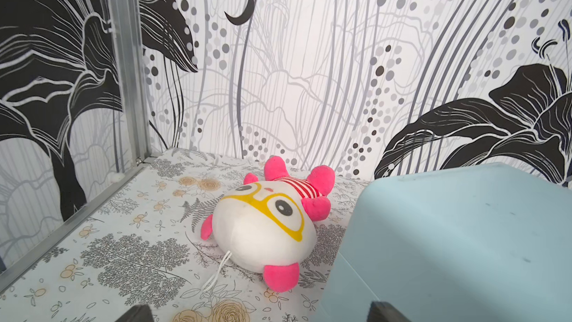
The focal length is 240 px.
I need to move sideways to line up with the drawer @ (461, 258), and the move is 0.087m to the right.
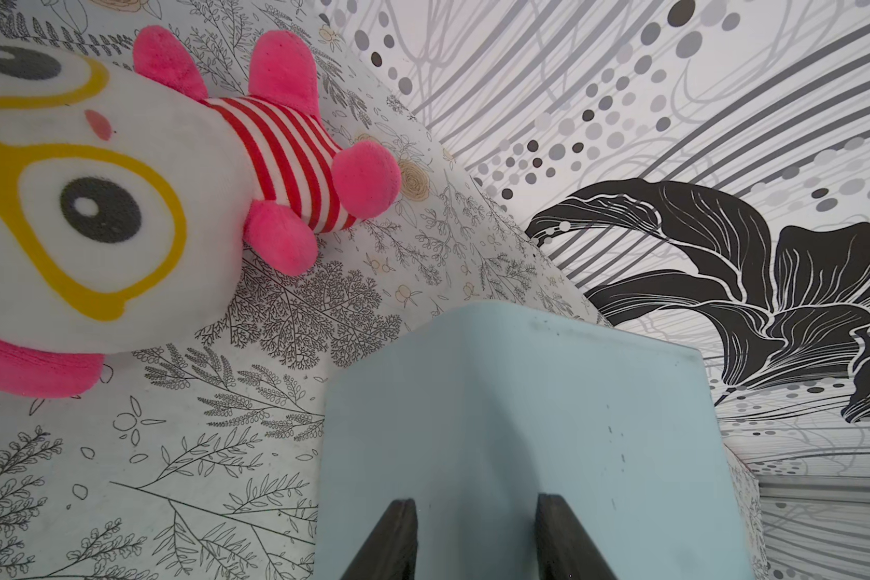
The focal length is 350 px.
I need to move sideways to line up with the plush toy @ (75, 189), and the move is 0.139m to the left.
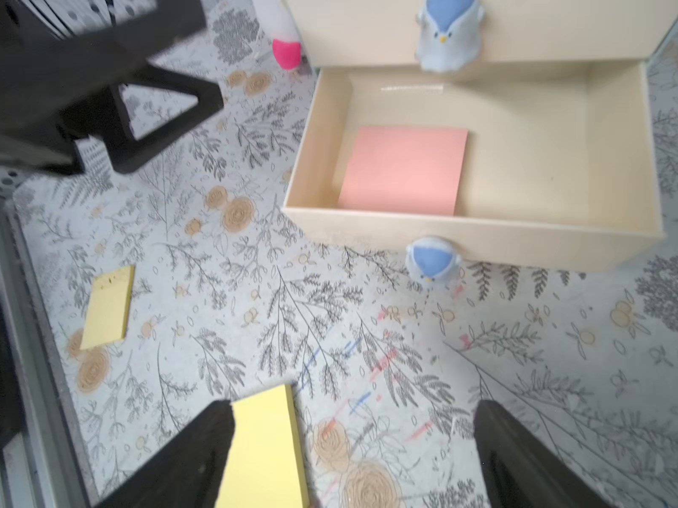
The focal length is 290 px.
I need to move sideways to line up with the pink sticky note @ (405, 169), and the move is 0.033m to the right.
